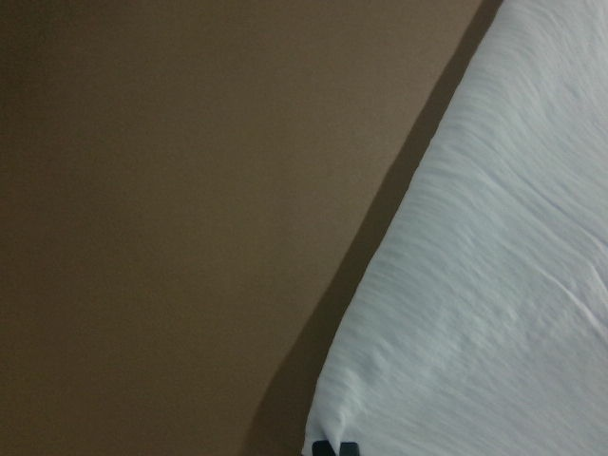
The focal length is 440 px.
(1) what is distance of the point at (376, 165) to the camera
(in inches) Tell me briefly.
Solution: The point at (376, 165) is at a depth of 7.4 inches.
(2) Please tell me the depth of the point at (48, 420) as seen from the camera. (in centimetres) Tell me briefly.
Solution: The point at (48, 420) lies at roughly 13.6 centimetres from the camera.
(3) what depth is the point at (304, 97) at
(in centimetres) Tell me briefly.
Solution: The camera sees the point at (304, 97) at a depth of 18.0 centimetres.
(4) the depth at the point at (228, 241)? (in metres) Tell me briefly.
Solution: The point at (228, 241) is at a depth of 0.162 metres.
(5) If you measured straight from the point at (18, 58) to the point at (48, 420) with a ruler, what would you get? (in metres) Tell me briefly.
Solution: The straight-line distance between the point at (18, 58) and the point at (48, 420) is 0.116 metres.
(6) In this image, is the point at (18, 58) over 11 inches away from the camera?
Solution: No.
